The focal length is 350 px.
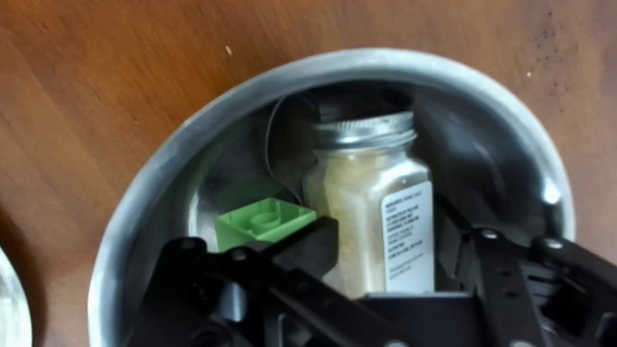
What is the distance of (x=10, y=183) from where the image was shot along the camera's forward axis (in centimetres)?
15.0

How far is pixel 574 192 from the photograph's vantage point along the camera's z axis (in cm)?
23.0

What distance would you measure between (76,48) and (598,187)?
0.998ft

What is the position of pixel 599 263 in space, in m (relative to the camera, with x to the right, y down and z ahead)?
(0.086, 0.027, 0.106)

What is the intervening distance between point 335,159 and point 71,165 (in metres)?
0.115

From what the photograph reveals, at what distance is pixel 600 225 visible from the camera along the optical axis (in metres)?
0.244

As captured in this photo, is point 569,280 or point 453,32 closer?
point 569,280

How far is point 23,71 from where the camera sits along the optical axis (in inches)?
5.55

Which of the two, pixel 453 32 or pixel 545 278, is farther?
pixel 453 32

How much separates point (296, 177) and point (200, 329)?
0.103 metres

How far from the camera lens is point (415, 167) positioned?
0.480 feet

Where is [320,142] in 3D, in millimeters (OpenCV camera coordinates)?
(3, -14, 148)

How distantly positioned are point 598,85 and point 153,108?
0.818 feet

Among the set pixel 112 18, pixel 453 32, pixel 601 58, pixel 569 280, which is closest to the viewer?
pixel 569 280

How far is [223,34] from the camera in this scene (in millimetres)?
155

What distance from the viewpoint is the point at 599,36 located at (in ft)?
0.667

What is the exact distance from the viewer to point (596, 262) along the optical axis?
0.350 ft
